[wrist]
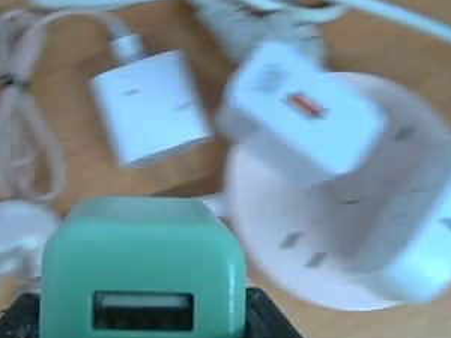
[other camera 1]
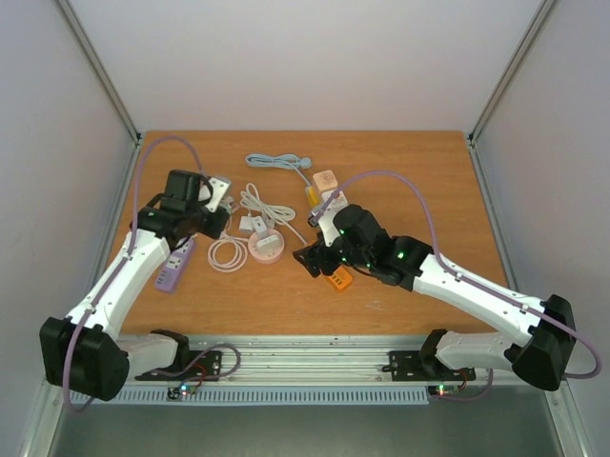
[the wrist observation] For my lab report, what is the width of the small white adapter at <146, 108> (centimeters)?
4.2
